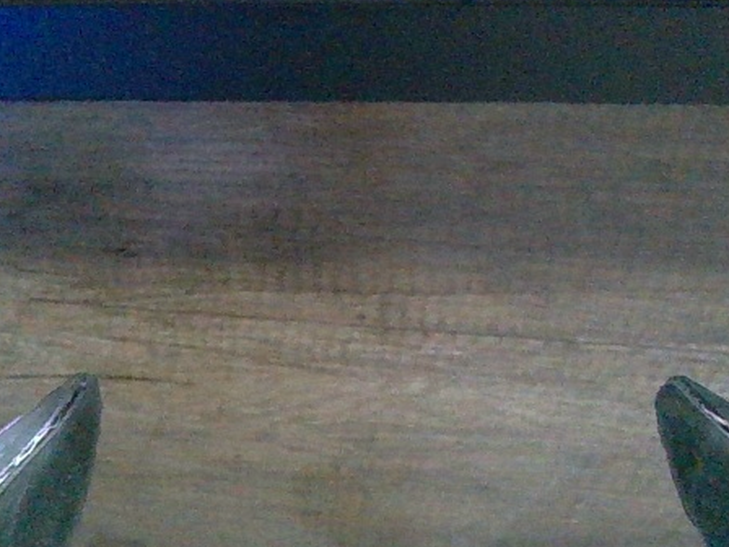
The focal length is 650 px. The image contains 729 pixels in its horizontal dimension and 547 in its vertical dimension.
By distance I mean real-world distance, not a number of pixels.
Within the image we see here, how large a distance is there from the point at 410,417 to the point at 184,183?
0.476 ft

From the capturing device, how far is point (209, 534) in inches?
13.29

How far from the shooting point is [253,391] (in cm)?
29.2

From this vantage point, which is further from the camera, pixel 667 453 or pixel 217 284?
pixel 217 284

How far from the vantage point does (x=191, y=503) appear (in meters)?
0.33

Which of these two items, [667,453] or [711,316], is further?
[711,316]

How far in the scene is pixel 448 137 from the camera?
0.783ft

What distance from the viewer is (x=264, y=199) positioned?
0.25 metres

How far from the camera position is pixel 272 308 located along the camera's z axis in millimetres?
272

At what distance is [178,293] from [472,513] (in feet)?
0.60

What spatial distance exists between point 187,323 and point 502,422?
14.7cm

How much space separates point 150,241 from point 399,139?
0.11 m

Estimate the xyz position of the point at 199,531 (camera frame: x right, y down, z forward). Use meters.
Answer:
(-0.086, 0.135, 0.336)

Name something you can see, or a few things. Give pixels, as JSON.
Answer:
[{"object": "dark low shelf rail", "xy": [321, 51]}]

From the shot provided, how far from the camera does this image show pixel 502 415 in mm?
298

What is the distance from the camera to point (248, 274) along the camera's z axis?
264 millimetres

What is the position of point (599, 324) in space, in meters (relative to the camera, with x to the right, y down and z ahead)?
(0.097, 0.021, 0.275)
